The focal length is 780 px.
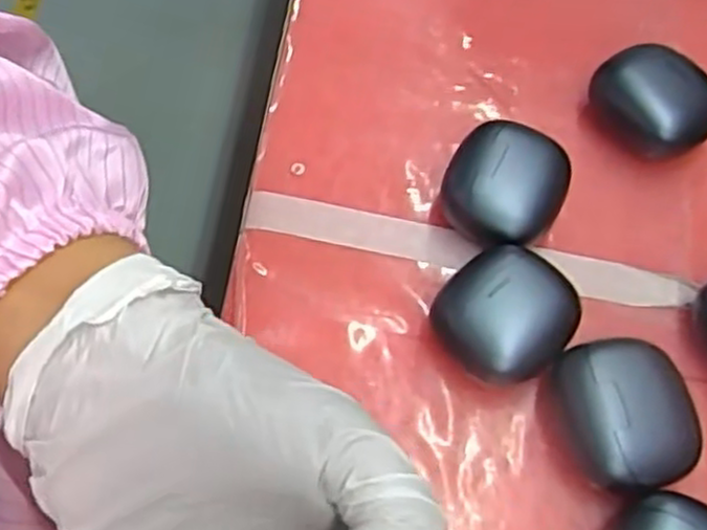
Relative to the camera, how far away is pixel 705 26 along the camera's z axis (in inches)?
16.32

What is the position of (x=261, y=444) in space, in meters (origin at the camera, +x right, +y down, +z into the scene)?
(-0.021, 0.041, 0.180)

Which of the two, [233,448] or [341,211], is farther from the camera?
[341,211]

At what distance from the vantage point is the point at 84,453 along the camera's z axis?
0.188m

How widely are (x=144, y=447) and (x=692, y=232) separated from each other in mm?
272

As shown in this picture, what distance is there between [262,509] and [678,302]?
0.748 ft

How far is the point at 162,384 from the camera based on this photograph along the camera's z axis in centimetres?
18.4

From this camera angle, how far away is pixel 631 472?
0.286m

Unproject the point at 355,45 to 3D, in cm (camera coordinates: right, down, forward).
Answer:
(0.1, -11.3, 40.4)

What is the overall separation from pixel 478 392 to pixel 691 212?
0.435ft

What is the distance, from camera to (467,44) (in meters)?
0.407

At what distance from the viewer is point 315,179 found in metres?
0.363

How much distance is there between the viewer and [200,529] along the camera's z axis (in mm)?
188

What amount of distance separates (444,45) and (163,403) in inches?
11.09

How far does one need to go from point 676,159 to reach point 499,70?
0.095 m

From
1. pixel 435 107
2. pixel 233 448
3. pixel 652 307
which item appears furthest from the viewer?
pixel 435 107

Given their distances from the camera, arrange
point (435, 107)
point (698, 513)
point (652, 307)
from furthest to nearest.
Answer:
point (435, 107) > point (652, 307) > point (698, 513)

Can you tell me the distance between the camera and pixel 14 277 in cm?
20.9

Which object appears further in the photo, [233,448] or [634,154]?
[634,154]

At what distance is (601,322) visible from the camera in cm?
34.0

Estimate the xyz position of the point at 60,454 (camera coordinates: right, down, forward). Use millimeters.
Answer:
(-72, 47, 190)

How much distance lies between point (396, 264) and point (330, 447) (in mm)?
172
